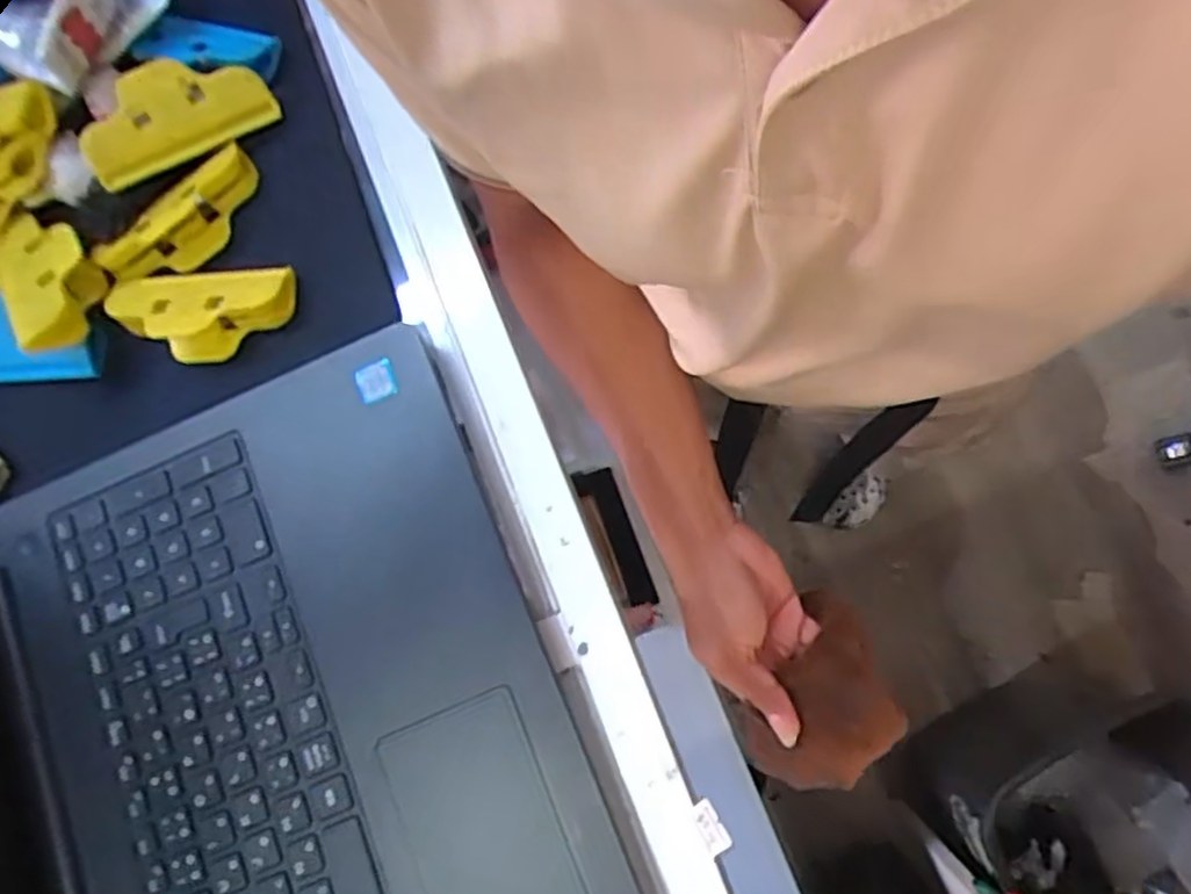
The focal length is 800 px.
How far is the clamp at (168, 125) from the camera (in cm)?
42.8
